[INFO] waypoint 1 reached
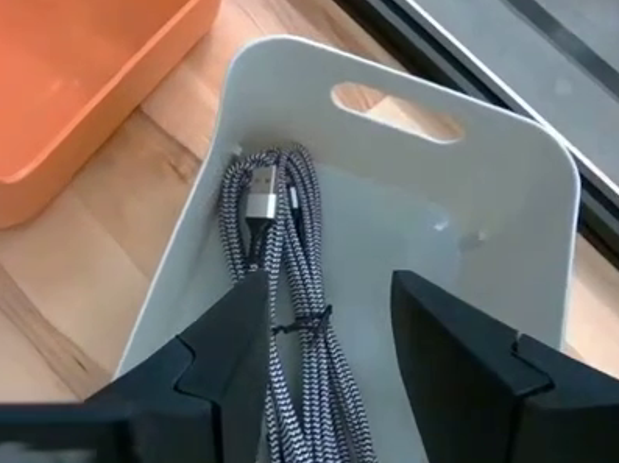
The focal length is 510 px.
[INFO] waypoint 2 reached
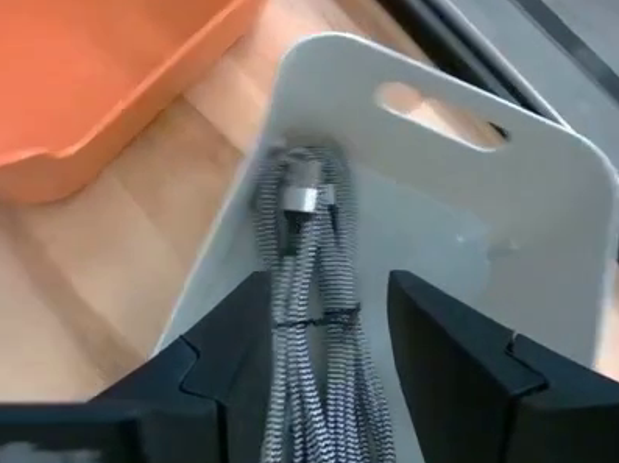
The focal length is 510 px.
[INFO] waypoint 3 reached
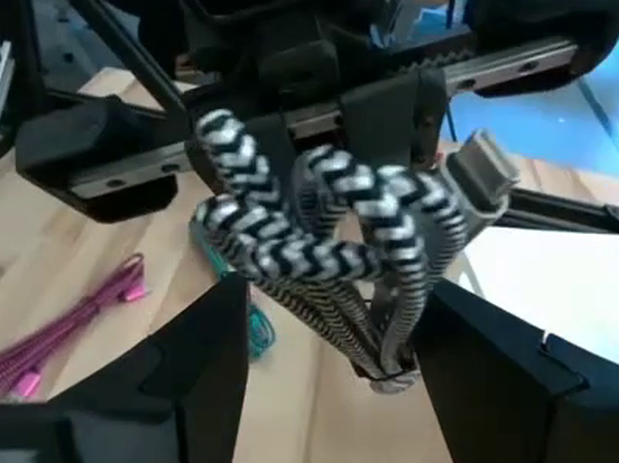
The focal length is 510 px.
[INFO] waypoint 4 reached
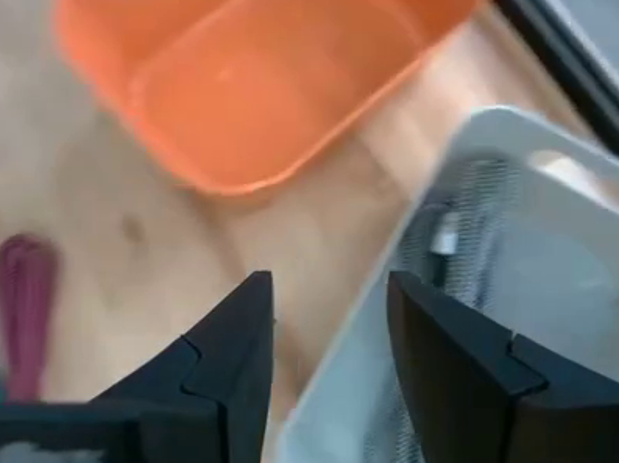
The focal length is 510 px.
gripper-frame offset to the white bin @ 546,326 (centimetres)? Move the gripper 12.7cm right, 9.9cm down and 14.1cm forward.
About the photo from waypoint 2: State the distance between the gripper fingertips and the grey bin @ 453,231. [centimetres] I'd put it at 16.3cm.
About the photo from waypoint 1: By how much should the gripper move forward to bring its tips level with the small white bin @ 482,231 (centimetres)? Close to 12.5cm.
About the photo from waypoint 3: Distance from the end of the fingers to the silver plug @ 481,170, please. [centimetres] 4.5cm, roughly.
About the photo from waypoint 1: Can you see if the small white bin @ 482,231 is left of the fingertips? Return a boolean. false
